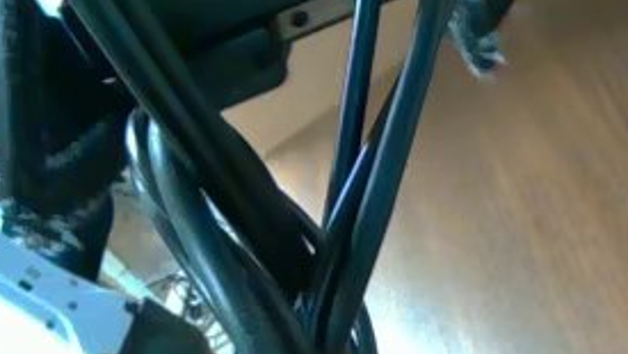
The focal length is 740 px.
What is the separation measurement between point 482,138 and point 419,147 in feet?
0.269

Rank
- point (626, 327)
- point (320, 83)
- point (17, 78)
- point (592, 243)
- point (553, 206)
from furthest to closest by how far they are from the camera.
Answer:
point (320, 83) > point (553, 206) > point (592, 243) > point (626, 327) > point (17, 78)

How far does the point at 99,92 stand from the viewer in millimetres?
210

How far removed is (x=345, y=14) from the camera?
22.0 centimetres

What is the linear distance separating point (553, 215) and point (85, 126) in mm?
440

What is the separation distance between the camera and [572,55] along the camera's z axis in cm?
70.7

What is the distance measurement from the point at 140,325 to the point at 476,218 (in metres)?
0.291

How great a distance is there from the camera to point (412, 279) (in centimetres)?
61.2

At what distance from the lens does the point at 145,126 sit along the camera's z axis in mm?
94

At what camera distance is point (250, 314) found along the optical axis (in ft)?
0.272

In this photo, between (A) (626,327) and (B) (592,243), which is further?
(B) (592,243)

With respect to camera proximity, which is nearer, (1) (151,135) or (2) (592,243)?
(1) (151,135)

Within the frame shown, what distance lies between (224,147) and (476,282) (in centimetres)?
49.7

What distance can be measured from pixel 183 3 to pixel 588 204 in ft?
1.364

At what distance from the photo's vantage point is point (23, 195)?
15.3 centimetres

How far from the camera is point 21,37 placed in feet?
0.580

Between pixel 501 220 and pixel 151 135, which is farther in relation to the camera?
pixel 501 220

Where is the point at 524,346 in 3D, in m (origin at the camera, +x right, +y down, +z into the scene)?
(0.137, 0.109, 0.487)

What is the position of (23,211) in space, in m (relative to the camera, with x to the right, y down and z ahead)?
(-0.059, 0.007, 0.151)

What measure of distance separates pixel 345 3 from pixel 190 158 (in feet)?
0.454

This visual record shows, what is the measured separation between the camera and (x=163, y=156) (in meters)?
0.091

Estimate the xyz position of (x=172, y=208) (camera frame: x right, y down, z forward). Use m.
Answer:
(-0.017, 0.004, 0.091)

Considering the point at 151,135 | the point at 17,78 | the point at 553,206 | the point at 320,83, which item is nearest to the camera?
the point at 151,135
